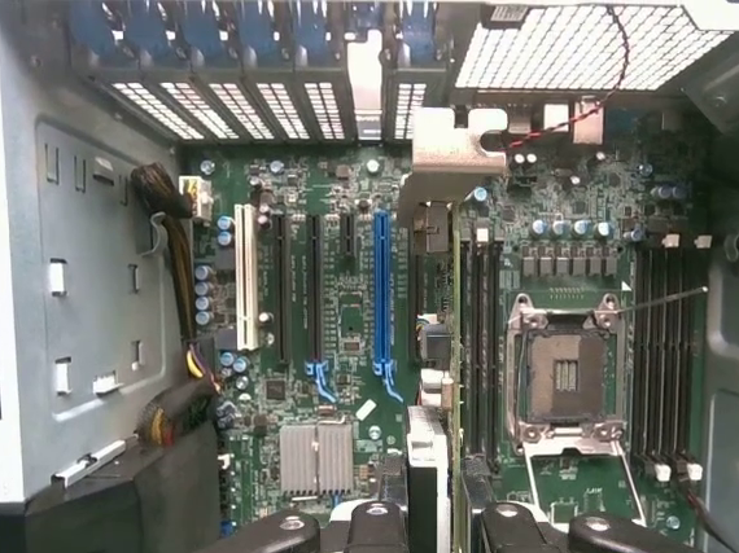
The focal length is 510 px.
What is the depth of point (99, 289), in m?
0.22
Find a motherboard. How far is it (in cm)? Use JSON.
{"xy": [341, 327], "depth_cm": 31.6}
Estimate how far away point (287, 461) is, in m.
0.31
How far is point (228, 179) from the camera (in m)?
0.31
